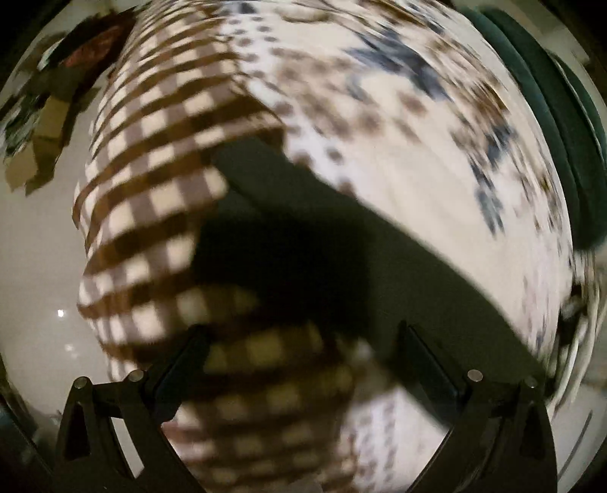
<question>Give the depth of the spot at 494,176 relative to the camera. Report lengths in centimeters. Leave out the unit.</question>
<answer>13.3</answer>
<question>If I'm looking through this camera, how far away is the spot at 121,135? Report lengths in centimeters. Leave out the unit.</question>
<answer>8.5</answer>
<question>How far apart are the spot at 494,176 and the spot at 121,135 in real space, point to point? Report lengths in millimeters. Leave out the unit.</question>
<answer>260</answer>
